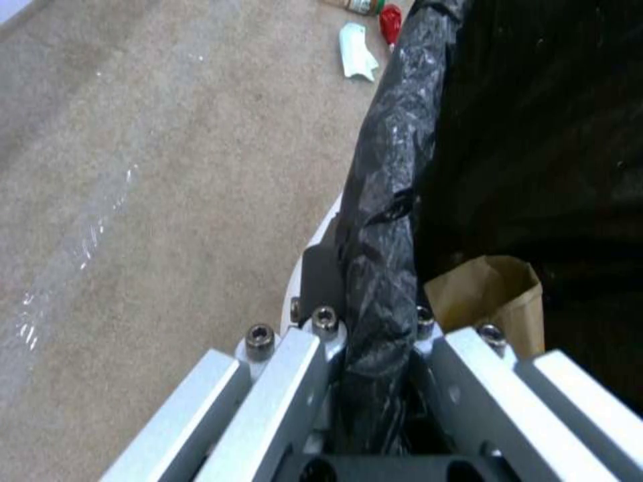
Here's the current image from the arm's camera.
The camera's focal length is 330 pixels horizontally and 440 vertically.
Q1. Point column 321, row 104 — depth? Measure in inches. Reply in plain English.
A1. Point column 321, row 104 sits about 25.2 inches away.

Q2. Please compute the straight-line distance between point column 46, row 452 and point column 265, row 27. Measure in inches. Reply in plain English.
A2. Straight line: 25.0 inches.

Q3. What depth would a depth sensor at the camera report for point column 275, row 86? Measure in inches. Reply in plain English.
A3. Roughly 24.7 inches.

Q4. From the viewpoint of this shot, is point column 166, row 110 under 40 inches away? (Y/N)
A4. Y

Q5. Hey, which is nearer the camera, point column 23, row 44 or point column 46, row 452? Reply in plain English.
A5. That's point column 46, row 452.

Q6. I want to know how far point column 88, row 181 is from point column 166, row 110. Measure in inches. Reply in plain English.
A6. Approximately 5.8 inches.

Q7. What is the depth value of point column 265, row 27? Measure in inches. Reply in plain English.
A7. Its depth is about 27.0 inches.

